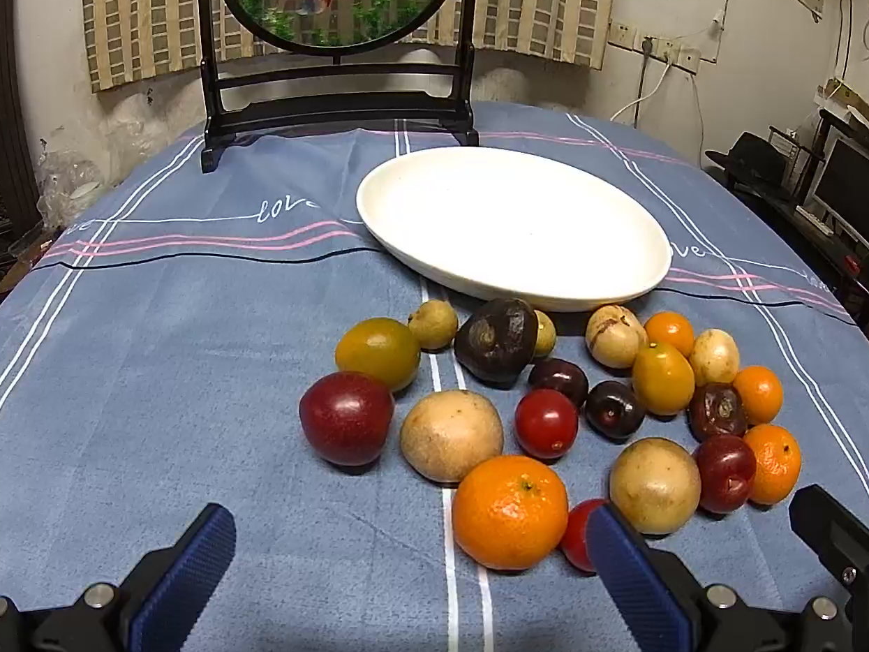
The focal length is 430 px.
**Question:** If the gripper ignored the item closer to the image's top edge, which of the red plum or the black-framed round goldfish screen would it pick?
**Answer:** the red plum

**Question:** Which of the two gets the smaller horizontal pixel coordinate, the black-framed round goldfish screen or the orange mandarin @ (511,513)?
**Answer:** the black-framed round goldfish screen

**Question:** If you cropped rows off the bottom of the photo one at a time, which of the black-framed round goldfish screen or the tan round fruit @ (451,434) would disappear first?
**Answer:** the tan round fruit

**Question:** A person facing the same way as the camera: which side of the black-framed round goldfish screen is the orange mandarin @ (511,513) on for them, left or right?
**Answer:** right

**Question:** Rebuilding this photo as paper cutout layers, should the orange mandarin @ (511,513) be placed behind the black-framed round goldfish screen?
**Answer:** no

